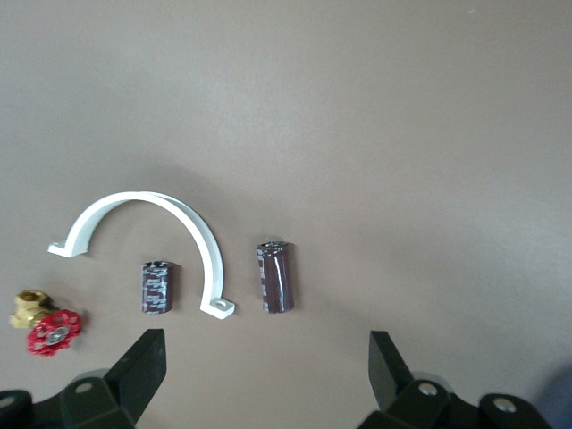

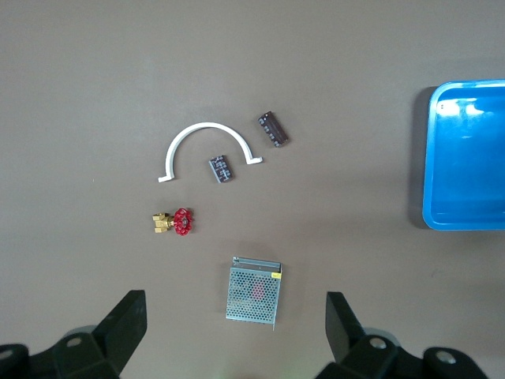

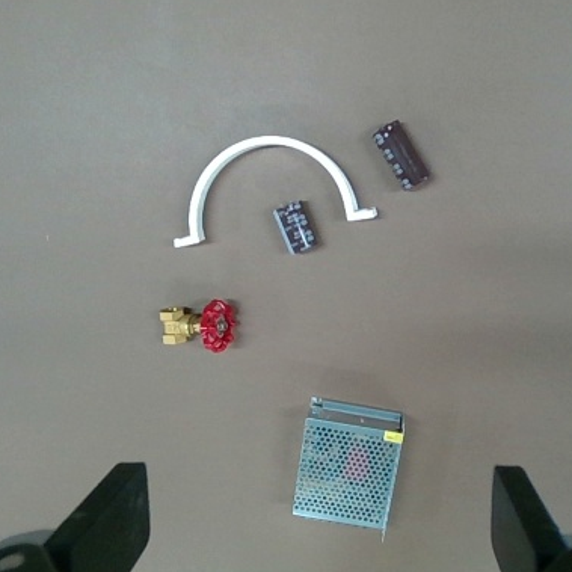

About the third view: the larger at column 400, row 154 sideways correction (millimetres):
right: 51
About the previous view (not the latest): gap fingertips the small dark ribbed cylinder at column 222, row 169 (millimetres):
420
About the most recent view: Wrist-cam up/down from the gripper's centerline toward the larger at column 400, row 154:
up
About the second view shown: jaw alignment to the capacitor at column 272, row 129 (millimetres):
right: 41 / up: 143
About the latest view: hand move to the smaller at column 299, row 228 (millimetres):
left: 45 / up: 73 / forward: 404
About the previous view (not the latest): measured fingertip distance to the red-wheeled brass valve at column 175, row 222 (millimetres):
433
